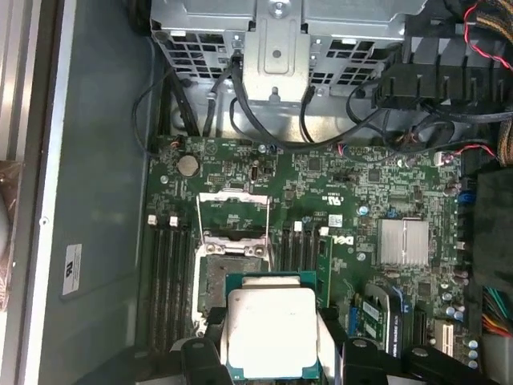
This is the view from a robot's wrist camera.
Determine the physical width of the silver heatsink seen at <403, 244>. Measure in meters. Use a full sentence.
For the silver heatsink seen at <403, 244>, the width is 0.046 meters.
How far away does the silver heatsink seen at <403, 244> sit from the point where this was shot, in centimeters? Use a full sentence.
Looking through the camera, the silver heatsink seen at <403, 244> is about 29.3 centimeters away.
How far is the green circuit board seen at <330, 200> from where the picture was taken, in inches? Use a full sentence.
The green circuit board seen at <330, 200> sits 12.1 inches from the camera.
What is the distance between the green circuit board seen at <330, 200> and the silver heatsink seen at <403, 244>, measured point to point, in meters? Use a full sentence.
Between the green circuit board seen at <330, 200> and the silver heatsink seen at <403, 244>, the distance is 0.078 meters.
